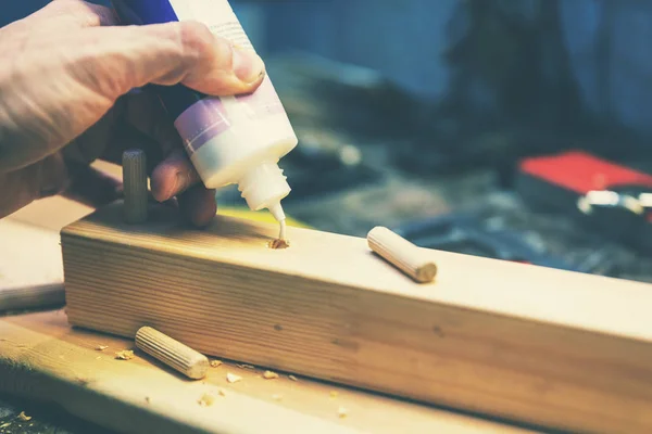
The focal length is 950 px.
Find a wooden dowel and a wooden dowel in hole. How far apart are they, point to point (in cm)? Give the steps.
Wooden dowel: pixel (172, 353), depth ≈ 36.1 cm
Wooden dowel in hole: pixel (135, 186), depth ≈ 37.8 cm
Difference across the image ≈ 6.7 cm
Depth difference = 37.8 − 36.1 = 1.7 cm
Distance = √(difference across the image² + depth difference²) = √(6.7² + 1.7²) = 6.9 cm
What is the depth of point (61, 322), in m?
0.398
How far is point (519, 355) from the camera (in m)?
0.330
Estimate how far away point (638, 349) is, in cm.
31.7
